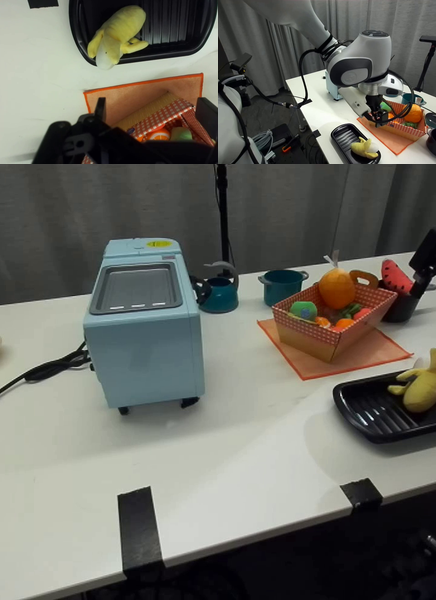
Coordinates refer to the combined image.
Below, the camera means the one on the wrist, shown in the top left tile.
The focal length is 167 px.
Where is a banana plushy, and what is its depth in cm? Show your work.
Location: (123, 26)
Endpoints: (88, 55), (145, 20)
Apparent size = √((145 − 88)² + (55 − 20)²) = 67 px
Physical size ≈ 11.6 cm
Depth = focal length × physical size / apparent size = 167 × 11.6 / 67 = 28.9 cm
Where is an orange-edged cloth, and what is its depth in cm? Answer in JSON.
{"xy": [130, 100], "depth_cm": 39.6}
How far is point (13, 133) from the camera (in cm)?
41.6
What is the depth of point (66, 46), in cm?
32.9
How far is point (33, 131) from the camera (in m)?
0.419
